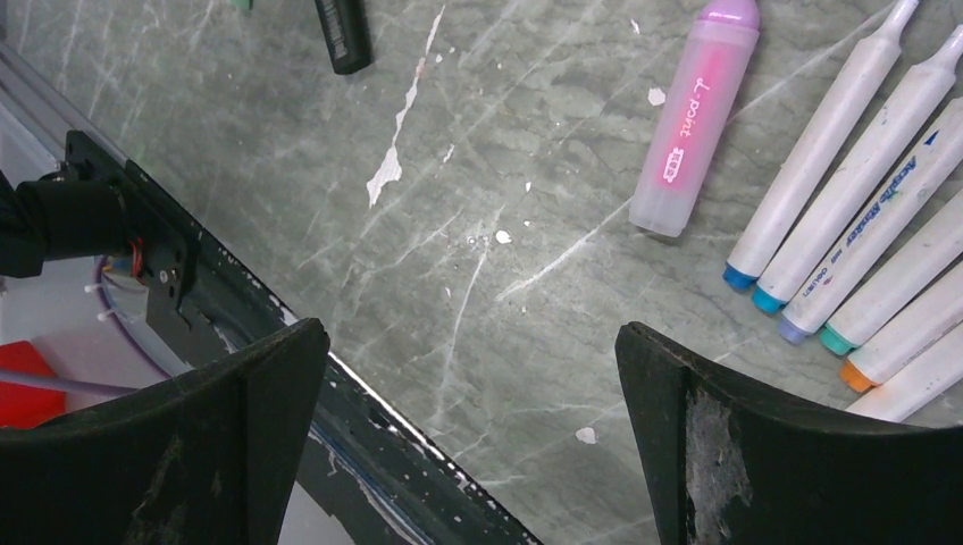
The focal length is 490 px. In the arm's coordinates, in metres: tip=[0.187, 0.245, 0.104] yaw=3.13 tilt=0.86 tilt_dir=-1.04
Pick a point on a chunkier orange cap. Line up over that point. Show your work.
Chunkier orange cap: pixel (851, 375)
Where the gripper would land: (584, 281)
Offset right in the picture ≈ 0.104 m
Offset up in the picture ≈ -0.023 m
Picture right, in the arm's axes = (cos(yaw), sin(yaw)) = (cos(3.13), sin(3.13)) = (-1.000, 0.012)
Picture up, in the arm's axes = (-sin(yaw), cos(yaw)) = (-0.012, -1.000)
Move = offset right · picture right + offset up · picture up = 0.104 · (-1.000, 0.012) + (-0.023) · (-0.012, -1.000) = (-0.104, 0.024) m
Target = tip + move = (0.187, 0.245) + (-0.104, 0.024) = (0.083, 0.269) m
Length of the move = √((-0.104)² + 0.024²) = 0.107 m
Lined up before moving (within 0.02 m)? 0.107 ≥ 0.02, so no
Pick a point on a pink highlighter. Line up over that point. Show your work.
Pink highlighter: pixel (723, 36)
Where the gripper would land: (584, 281)
Offset right in the picture ≈ 0.055 m
Offset up in the picture ≈ 0.097 m
Picture right, in the arm's axes = (cos(yaw), sin(yaw)) = (cos(3.13), sin(3.13)) = (-1.000, 0.012)
Picture up, in the arm's axes = (-sin(yaw), cos(yaw)) = (-0.012, -1.000)
Move = offset right · picture right + offset up · picture up = 0.055 · (-1.000, 0.012) + 0.097 · (-0.012, -1.000) = (-0.056, -0.096) m
Target = tip + move = (0.187, 0.245) + (-0.056, -0.096) = (0.131, 0.149) m
Length of the move = √((-0.056)² + (-0.096)²) = 0.111 m
Lined up before moving (within 0.02 m)? 0.111 ≥ 0.02, so no
